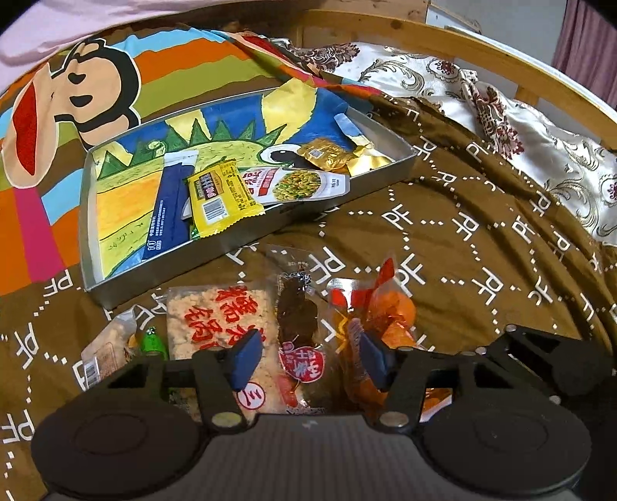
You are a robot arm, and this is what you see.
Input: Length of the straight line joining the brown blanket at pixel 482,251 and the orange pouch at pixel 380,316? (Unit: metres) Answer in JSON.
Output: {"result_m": 0.139}
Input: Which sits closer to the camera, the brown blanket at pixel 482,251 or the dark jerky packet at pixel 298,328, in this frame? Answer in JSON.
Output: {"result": "dark jerky packet"}
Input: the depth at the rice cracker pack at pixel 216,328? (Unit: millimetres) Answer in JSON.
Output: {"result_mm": 160}
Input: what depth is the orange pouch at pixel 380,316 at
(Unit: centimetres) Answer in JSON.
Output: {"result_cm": 18.4}
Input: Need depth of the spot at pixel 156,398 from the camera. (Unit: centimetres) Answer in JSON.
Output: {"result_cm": 6.2}
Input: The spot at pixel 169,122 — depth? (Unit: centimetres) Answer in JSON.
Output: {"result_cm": 32.8}
